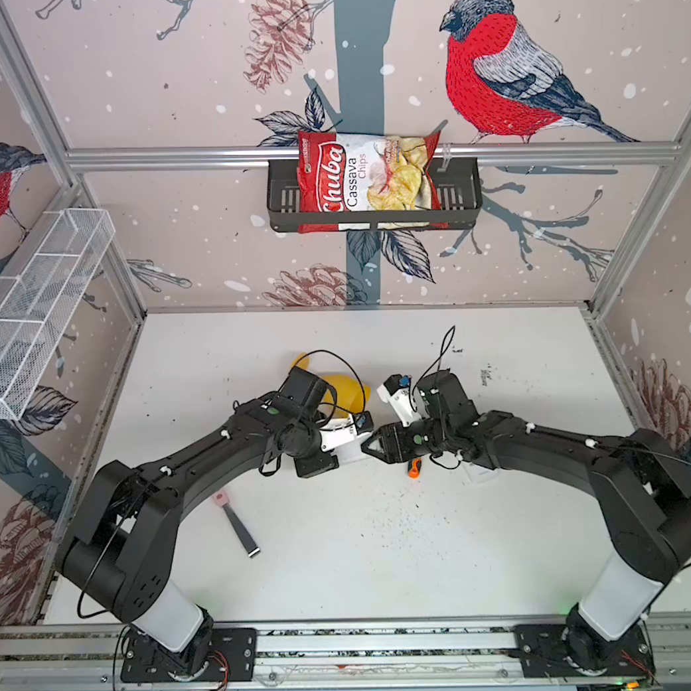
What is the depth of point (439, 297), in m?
1.26
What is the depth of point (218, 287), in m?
1.24
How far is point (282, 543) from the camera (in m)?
0.86
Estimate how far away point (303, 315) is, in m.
1.26
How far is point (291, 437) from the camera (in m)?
0.67
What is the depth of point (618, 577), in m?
0.56
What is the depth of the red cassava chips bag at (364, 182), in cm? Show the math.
True span: about 24.8 cm
Opposite edges: (297, 182), (432, 182)
Apparent span = 432 - 297 = 135 px
Focal length: about 480 px
Depth = focal length * true span / apparent span = 480 * 24.8 / 135 = 88.2 cm
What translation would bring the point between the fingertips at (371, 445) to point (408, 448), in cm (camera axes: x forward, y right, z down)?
-8.5, 5.8, -1.2
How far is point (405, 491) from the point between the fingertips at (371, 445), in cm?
11.6
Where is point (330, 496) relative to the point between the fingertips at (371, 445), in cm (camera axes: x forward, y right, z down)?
1.5, -7.7, 10.0
